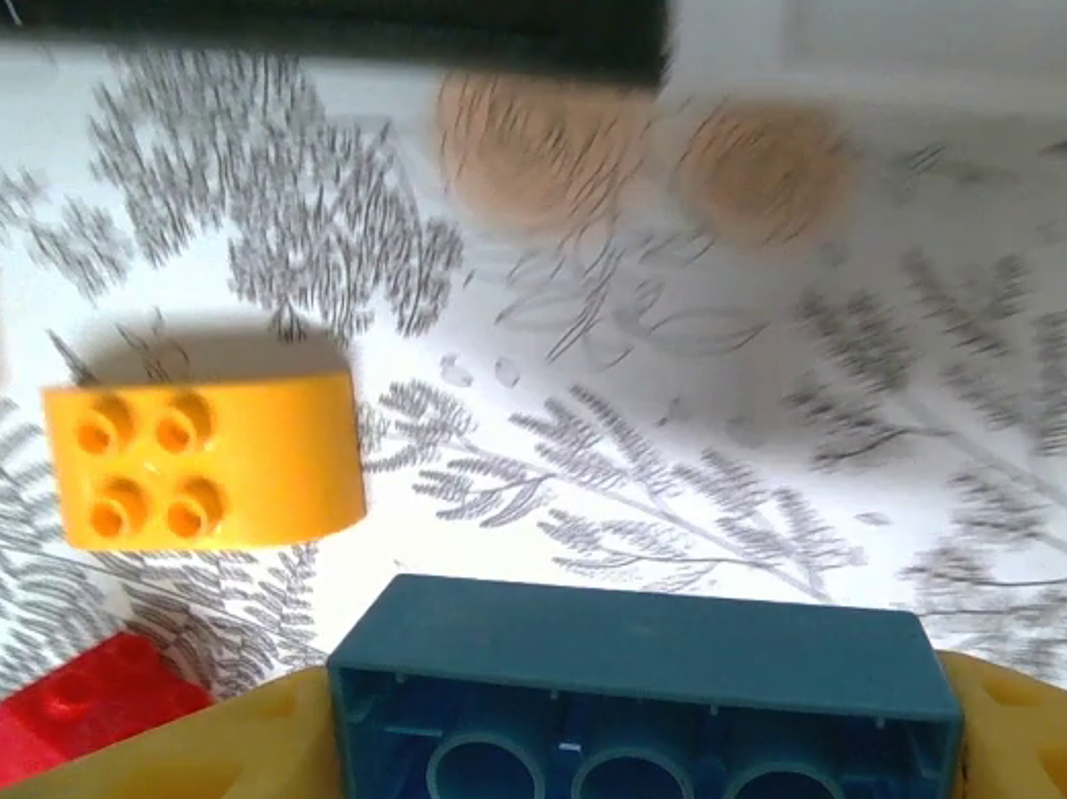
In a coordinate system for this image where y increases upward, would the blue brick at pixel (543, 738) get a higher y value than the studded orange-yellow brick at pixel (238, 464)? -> No.
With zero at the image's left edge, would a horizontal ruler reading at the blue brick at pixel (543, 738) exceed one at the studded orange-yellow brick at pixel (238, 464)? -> Yes.
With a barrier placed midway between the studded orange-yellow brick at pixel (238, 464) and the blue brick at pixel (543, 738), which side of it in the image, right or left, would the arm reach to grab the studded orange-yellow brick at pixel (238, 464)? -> Left.
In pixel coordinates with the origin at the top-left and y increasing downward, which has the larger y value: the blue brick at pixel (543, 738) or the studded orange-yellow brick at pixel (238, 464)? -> The blue brick.
